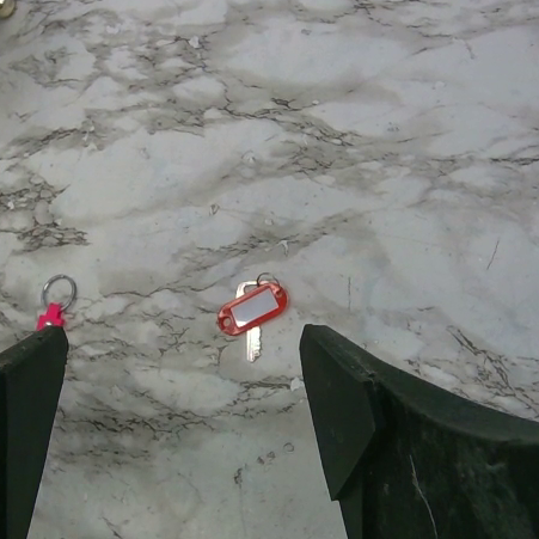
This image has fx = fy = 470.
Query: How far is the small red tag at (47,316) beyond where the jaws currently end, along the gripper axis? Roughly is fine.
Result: 12 cm.
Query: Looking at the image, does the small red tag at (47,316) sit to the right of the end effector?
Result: No.
